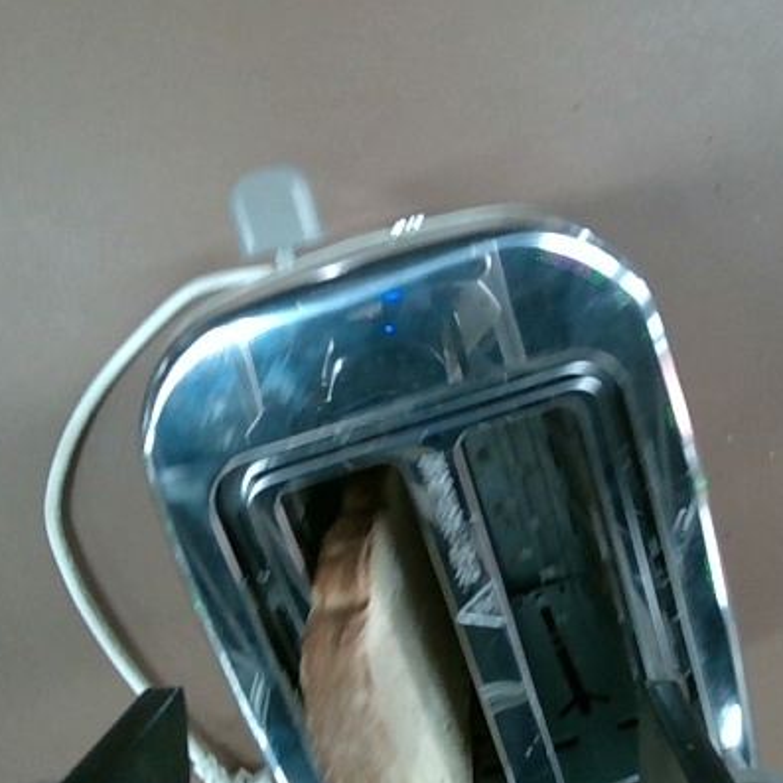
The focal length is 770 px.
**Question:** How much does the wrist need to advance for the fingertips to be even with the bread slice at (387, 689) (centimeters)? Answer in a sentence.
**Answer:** For the fingertips to be even with the bread slice at (387, 689), the arm must advance 3.3 cm.

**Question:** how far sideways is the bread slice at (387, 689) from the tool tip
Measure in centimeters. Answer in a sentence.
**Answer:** The sideways correction needed to align the end effector with the bread slice at (387, 689) is 1.0 cm left.

